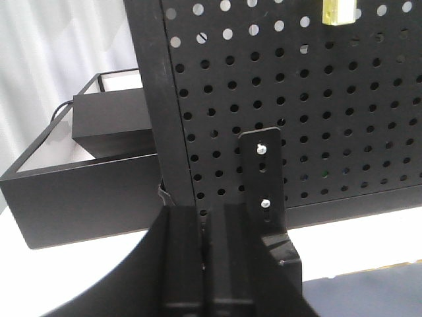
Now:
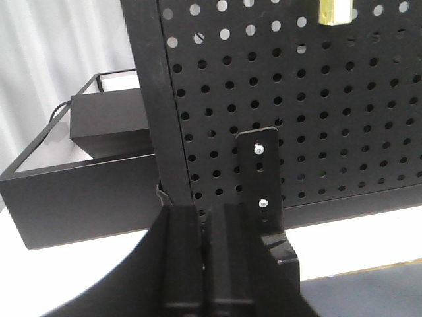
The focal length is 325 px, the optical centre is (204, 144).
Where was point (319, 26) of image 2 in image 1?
[322, 25]
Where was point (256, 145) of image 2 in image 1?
[259, 145]
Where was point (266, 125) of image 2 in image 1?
[268, 125]
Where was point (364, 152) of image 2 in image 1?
[367, 153]
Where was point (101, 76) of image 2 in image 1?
[103, 76]
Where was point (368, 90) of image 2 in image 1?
[371, 90]
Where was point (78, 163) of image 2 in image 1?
[80, 163]
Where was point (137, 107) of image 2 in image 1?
[139, 107]
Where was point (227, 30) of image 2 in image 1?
[230, 30]
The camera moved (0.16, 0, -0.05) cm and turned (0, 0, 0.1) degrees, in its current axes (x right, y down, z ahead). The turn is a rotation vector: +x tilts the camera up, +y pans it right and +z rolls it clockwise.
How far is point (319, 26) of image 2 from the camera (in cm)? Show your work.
Same point in image 1: (322, 25)
Lens distortion: small
Corrected for the turn = (322, 25) rotated by (0, 0, -0.1) degrees = (322, 25)
Parallax in x = 322 − 319 = 3 px, too small to triangulate
Estimated depth ≈ 20.2 cm
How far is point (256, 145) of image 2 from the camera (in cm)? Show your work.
Same point in image 1: (259, 145)
Lens distortion: small
Corrected for the turn = (259, 145) rotated by (0, 0, -0.1) degrees = (259, 145)
Parallax in x = 259 − 256 = 3 px, too small to triangulate
Estimated depth ≈ 22.9 cm
